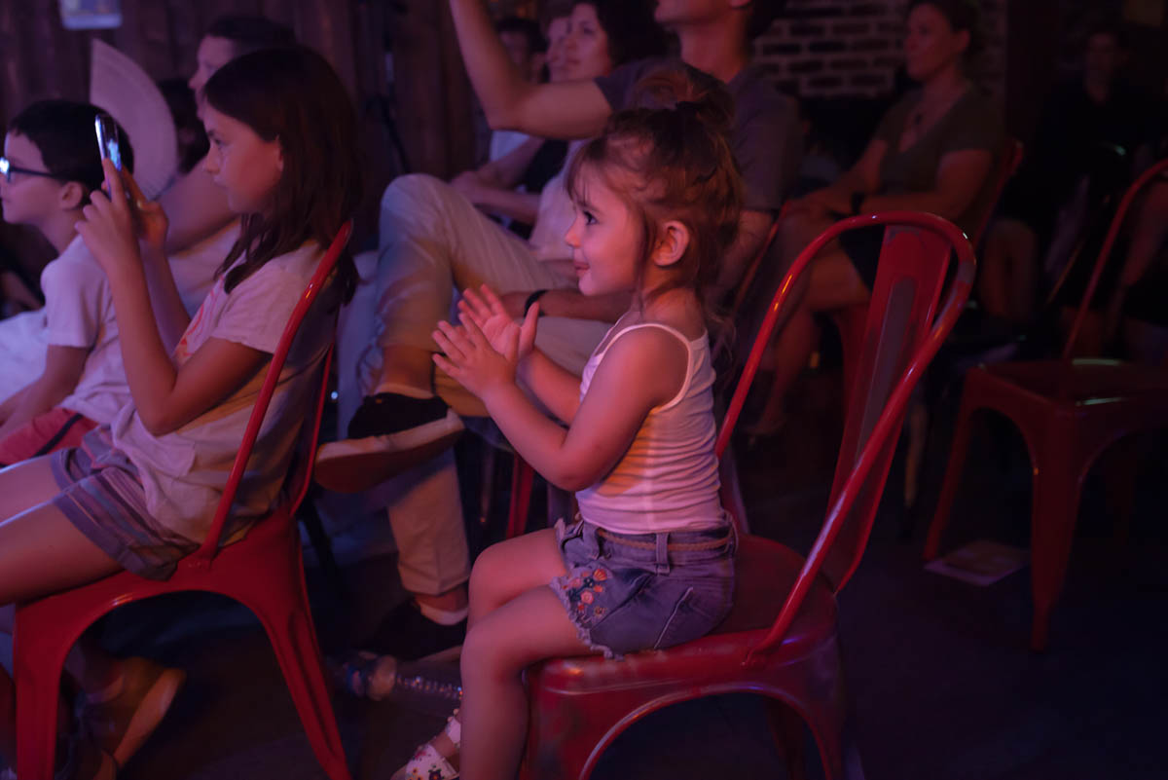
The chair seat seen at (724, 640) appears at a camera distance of 1.46 metres.
